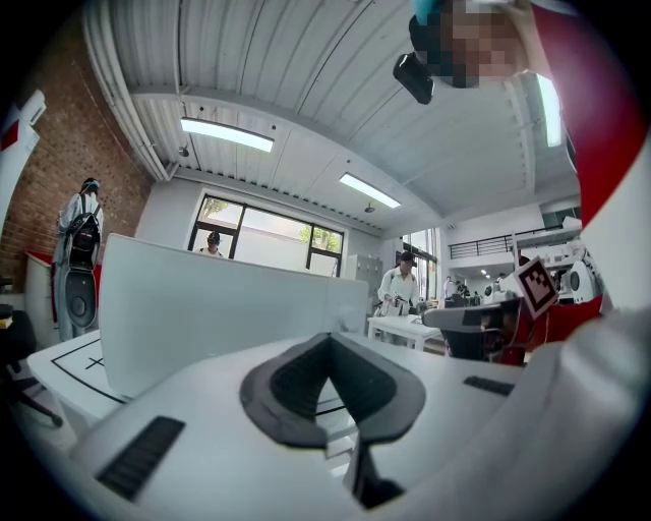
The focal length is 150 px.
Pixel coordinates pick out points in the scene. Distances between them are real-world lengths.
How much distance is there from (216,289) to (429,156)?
8.561 ft

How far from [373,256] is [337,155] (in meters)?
3.01

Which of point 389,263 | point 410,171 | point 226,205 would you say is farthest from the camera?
point 389,263

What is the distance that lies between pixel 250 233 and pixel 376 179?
267.2 centimetres

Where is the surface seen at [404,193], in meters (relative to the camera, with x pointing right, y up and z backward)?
(1.462, 1.251, -2.595)

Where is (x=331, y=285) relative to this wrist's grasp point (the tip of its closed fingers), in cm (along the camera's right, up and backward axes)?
(-0.1, 1.0, -15.1)

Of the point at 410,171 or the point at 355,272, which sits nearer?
the point at 410,171

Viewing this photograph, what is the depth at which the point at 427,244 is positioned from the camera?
6519 millimetres

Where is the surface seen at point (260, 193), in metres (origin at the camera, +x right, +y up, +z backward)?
(-1.340, 1.346, -2.843)

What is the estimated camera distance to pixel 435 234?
6.99 metres

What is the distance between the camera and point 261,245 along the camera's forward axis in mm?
3137

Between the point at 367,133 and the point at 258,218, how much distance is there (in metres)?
2.64

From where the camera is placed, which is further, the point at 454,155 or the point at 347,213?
the point at 347,213

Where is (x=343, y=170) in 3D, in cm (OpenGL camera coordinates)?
(26.6, 145.1, -227.5)

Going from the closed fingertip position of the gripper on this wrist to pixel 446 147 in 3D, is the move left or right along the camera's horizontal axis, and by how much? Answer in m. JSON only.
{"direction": "right", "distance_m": 1.537}

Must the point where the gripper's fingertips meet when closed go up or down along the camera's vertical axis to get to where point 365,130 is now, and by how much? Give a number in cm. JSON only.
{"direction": "up", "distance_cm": 161.2}

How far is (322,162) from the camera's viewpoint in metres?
2.15

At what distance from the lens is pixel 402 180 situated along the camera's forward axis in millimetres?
2122

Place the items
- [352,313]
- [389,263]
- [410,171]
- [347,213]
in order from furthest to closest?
[389,263] → [347,213] → [410,171] → [352,313]

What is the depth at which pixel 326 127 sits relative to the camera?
1507 millimetres

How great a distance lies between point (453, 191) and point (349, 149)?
2097 mm

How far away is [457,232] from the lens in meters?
6.31

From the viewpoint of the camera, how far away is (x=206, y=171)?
228.7cm

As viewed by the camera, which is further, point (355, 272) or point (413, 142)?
point (355, 272)

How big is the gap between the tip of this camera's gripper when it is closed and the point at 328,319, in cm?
14.8

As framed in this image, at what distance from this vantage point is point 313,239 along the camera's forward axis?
369.0 centimetres

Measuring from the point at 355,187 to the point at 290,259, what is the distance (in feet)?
6.87
